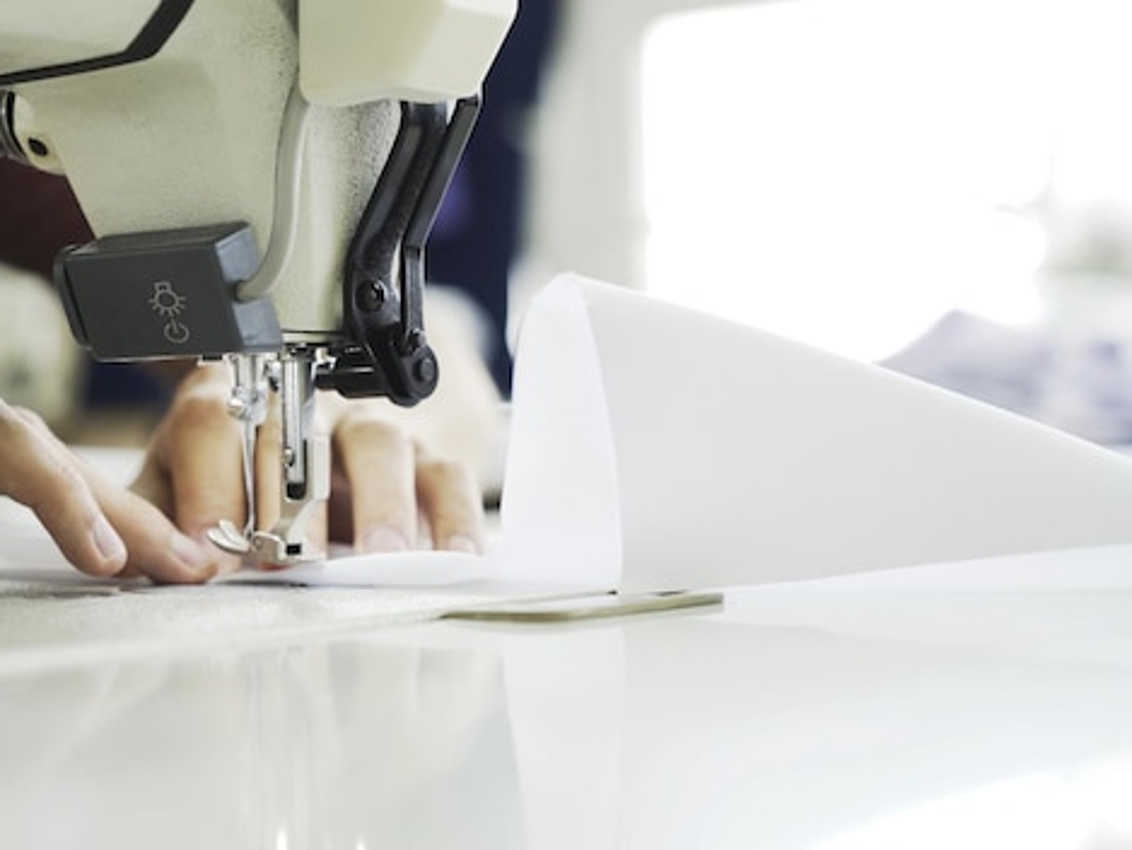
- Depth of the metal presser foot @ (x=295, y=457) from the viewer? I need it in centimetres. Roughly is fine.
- 65 cm.
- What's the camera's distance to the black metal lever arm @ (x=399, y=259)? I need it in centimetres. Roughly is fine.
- 65 cm.
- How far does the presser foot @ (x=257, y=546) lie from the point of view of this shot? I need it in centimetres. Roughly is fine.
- 66 cm.
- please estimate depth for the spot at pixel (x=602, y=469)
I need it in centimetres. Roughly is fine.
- 70 cm.
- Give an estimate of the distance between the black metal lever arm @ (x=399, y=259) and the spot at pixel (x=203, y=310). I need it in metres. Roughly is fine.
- 0.05 m.
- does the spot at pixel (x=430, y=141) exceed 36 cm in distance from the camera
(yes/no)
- Yes.
